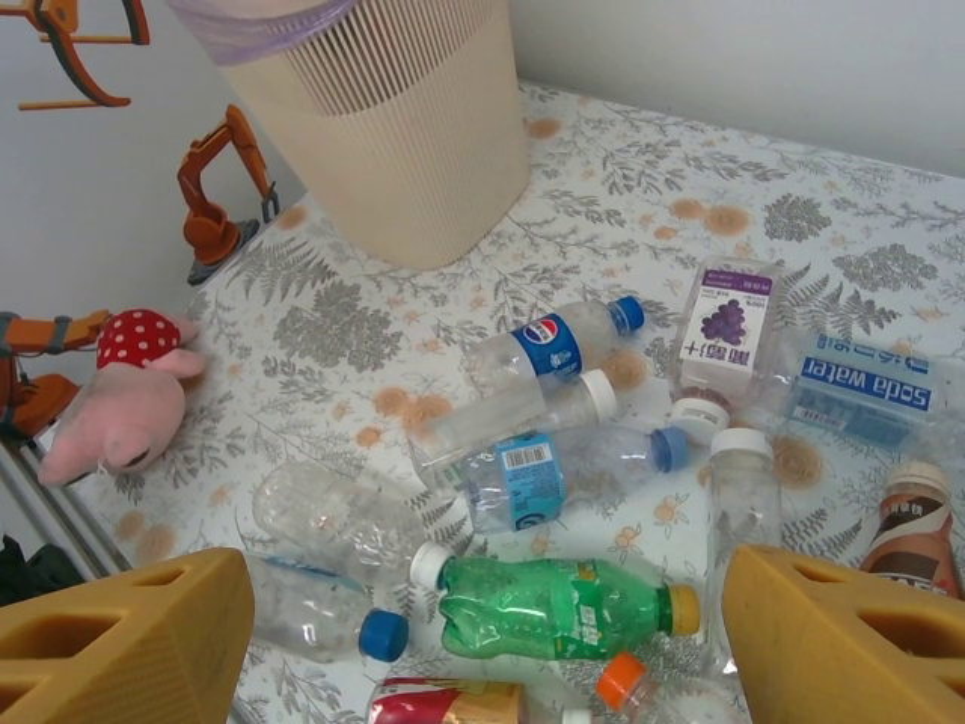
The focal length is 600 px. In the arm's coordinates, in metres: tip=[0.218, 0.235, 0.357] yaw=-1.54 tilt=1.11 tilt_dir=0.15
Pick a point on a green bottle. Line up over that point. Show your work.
Green bottle: pixel (566, 608)
Going straight down, the gripper lands: below the picture
Gap right in the picture ≈ -0.022 m
Gap up in the picture ≈ 0.063 m
Picture right, in the arm's axes = (cos(yaw), sin(yaw)) = (cos(-1.54), sin(-1.54)) = (0.031, -1.000)
Picture up, in the arm's axes = (-sin(yaw), cos(yaw)) = (1.000, 0.031)
Move = gap right × picture right + gap up × picture up = -0.022 × (0.031, -1.000) + 0.063 × (1.000, 0.031) = (0.062, 0.024) m
New position = tip + move = (0.218, 0.235) + (0.062, 0.024) = (0.280, 0.259) m
Length of the move = √(0.062² + 0.024²) = 0.066 m
Lined up before moving (within 0.02 m)? 0.066 ≥ 0.02, so no
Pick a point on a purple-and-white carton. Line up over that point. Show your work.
Purple-and-white carton: pixel (724, 320)
Going straight down, the gripper lands: below the picture
Gap right in the picture ≈ 0.118 m
Gap up in the picture ≈ 0.269 m
Picture right, in the arm's axes = (cos(yaw), sin(yaw)) = (cos(-1.54), sin(-1.54)) = (0.031, -1.000)
Picture up, in the arm's axes = (-sin(yaw), cos(yaw)) = (1.000, 0.031)
Move = gap right × picture right + gap up × picture up = 0.118 × (0.031, -1.000) + 0.269 × (1.000, 0.031) = (0.273, -0.110) m
New position = tip + move = (0.218, 0.235) + (0.273, -0.110) = (0.491, 0.125) m
Length of the move = √(0.273² + (-0.110)²) = 0.294 m
Lined up before moving (within 0.02 m)? 0.294 ≥ 0.02, so no
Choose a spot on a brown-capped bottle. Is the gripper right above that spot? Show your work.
Brown-capped bottle: pixel (912, 536)
Going straight down, the gripper lands: below the picture
Gap right in the picture ≈ 0.184 m
Gap up in the picture ≈ 0.092 m
Picture right, in the arm's axes = (cos(yaw), sin(yaw)) = (cos(-1.54), sin(-1.54)) = (0.031, -1.000)
Picture up, in the arm's axes = (-sin(yaw), cos(yaw)) = (1.000, 0.031)
Move = gap right × picture right + gap up × picture up = 0.184 × (0.031, -1.000) + 0.092 × (1.000, 0.031) = (0.098, -0.181) m
New position = tip + move = (0.218, 0.235) + (0.098, -0.181) = (0.316, 0.054) m
Length of the move = √(0.098² + (-0.181)²) = 0.206 m
Lined up (within 0.02 m)? 0.206 ≥ 0.02, so no
